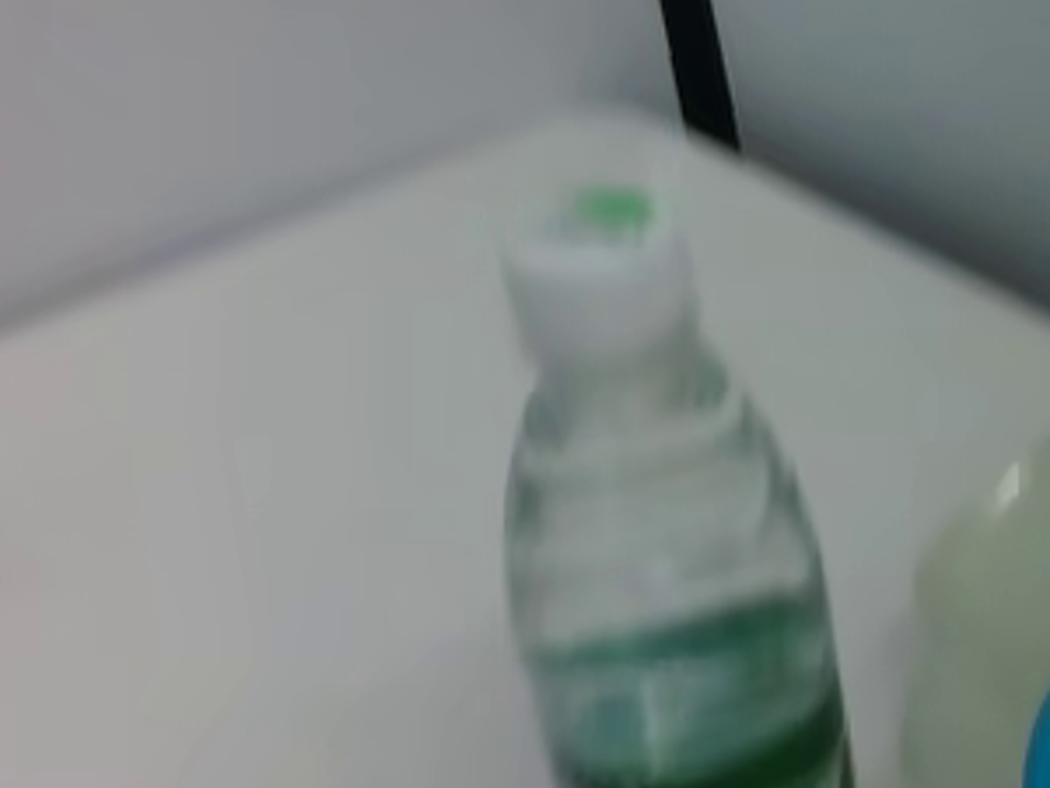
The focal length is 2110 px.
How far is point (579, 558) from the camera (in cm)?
38.3
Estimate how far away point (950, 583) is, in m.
0.480
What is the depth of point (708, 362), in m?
0.387
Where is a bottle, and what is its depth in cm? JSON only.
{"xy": [670, 600], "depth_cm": 38.2}
